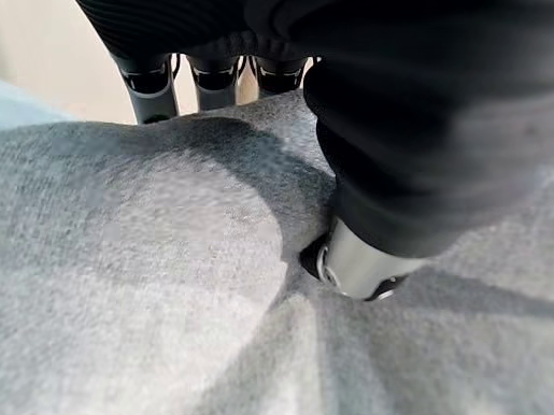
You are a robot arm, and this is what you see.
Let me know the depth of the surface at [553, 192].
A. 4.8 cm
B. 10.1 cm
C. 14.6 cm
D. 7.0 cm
B.
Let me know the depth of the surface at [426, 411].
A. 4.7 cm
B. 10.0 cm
B.
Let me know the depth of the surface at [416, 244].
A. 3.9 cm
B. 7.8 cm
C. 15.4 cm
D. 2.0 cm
B.
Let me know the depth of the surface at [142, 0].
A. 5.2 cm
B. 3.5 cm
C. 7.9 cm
C.
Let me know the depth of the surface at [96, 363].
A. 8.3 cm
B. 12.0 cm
A.
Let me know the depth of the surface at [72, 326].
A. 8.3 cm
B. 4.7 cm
A.
